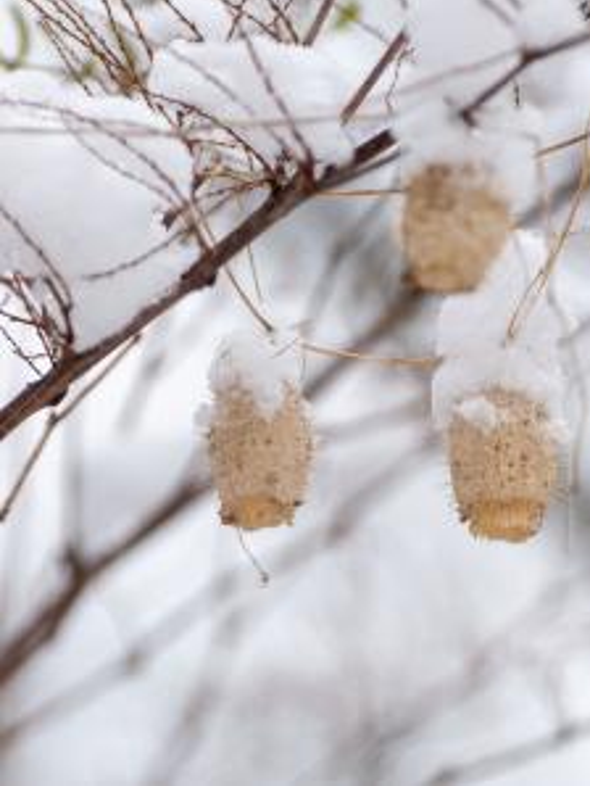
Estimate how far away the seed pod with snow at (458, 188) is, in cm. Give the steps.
Opposite edges: (440, 112), (440, 296)
Physical span ≈ 4.3 cm
Apparent span = 296 − 112 = 184 px
Focal length ≈ 7300 px
Distance from the camera = focal length × physical span / apparent span = 7300 × 4.3 / 184 = 170.6 cm
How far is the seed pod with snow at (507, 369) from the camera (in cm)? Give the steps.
Opposite edges: (515, 233), (527, 542)
Physical span ≈ 7.4 cm
Apparent span = √((527 − 515)² + (542 − 233)²) = 309 px
Distance from the camera = focal length × physical span / apparent span = 7300 × 7.4 / 309 = 174.8 cm
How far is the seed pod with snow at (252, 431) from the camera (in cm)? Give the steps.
Opposite edges: (247, 332), (272, 528)
Physical span ≈ 4.7 cm
Apparent span = √((272 − 247)² + (528 − 332)²) = 198 px
Distance from the camera = focal length × physical span / apparent span = 7300 × 4.7 / 198 = 173.3 cm
